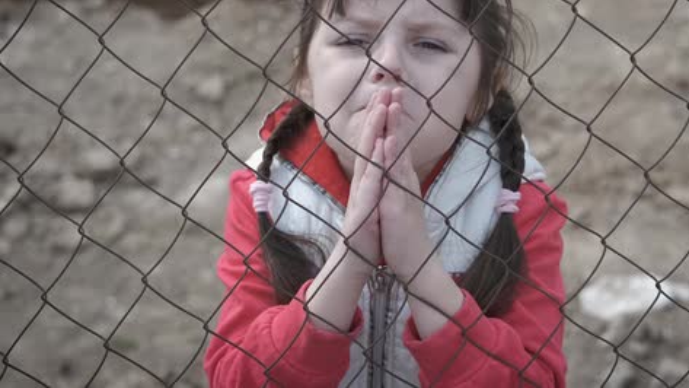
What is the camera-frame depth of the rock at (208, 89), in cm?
377.0
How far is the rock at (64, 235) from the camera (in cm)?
305.5
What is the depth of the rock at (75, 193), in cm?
322.7
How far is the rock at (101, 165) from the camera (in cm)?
331.4
